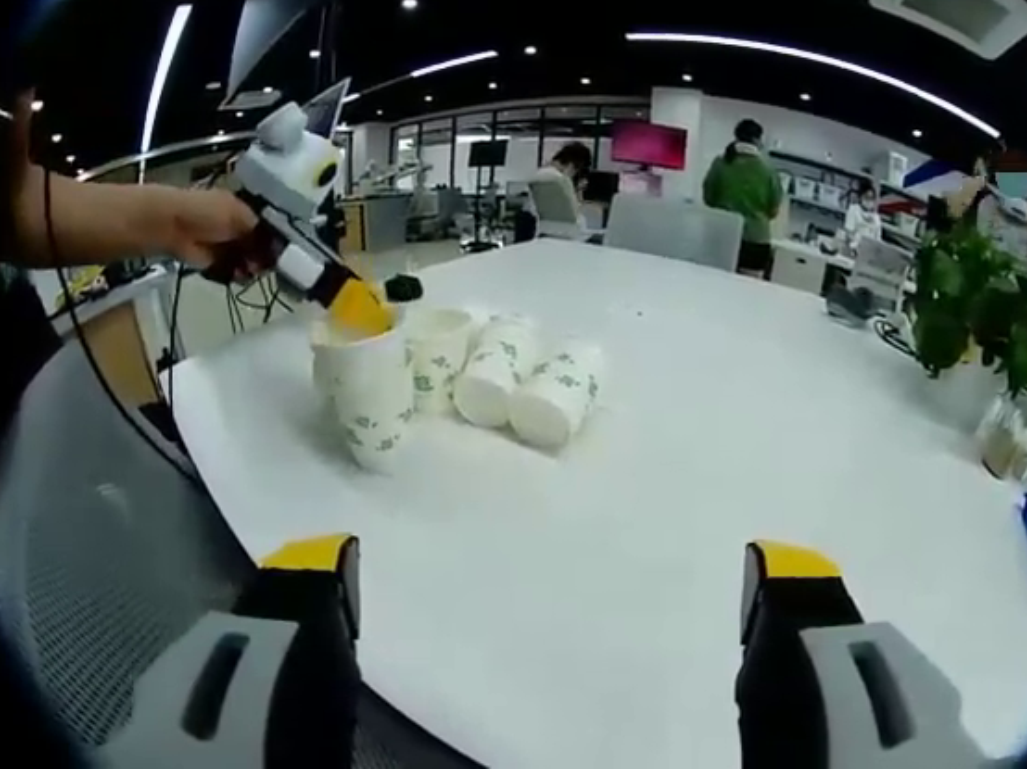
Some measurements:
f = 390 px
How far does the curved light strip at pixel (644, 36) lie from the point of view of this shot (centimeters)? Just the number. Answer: 269.3
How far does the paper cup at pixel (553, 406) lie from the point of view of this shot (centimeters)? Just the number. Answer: 28.8
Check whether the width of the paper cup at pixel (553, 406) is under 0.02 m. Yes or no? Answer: No
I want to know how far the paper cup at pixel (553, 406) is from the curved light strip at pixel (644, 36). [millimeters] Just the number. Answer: 4011
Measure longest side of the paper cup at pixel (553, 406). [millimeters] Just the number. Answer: 102
